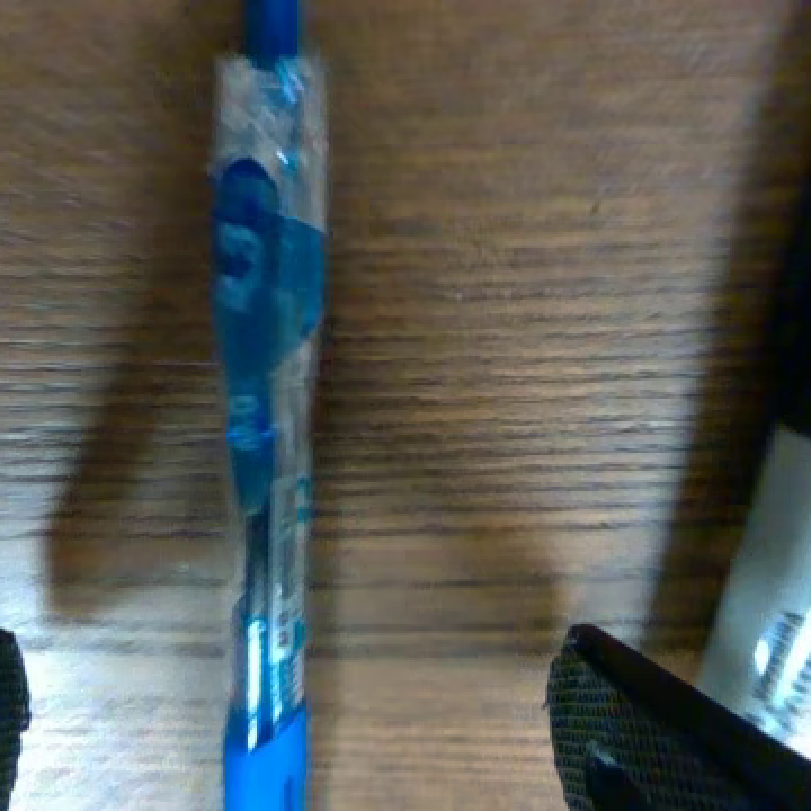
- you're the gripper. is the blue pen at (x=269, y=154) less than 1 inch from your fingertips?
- Nope.
